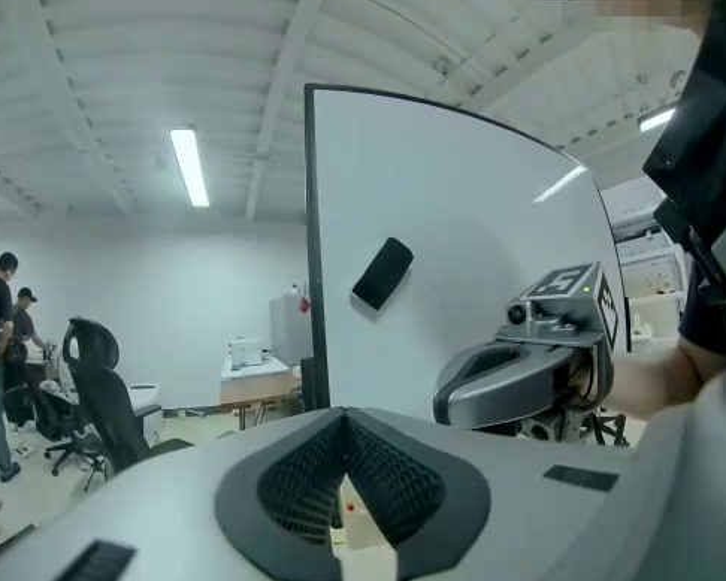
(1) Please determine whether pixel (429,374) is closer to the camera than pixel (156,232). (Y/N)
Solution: Y.
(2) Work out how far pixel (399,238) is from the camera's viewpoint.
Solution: 38.8 centimeters.
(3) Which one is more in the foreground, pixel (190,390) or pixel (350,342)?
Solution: Pixel (350,342).
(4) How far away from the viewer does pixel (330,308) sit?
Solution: 34.3 centimeters.
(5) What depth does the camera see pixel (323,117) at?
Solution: 39.0 centimeters.
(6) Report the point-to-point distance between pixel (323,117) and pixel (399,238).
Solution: 29.9 centimeters.
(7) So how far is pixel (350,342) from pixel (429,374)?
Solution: 15.1 centimeters.
